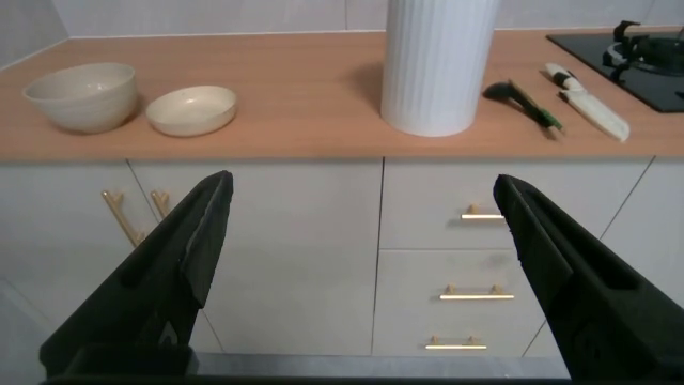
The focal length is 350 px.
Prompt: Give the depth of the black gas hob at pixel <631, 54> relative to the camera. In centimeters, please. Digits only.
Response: 69.1

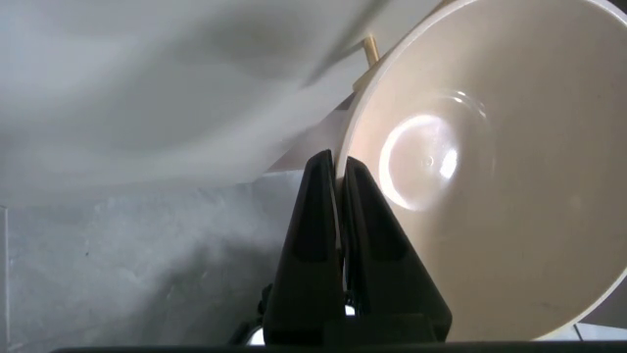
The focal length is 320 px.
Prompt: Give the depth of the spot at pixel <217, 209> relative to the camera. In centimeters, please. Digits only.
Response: 70.3

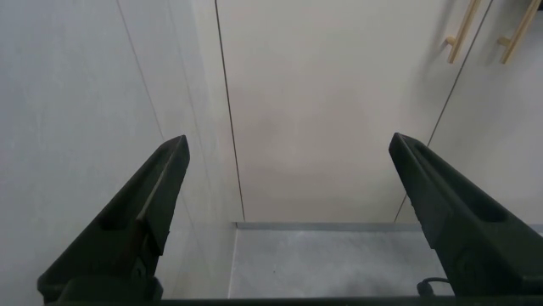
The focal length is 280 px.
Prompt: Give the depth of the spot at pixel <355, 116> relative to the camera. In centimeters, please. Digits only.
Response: 51.4

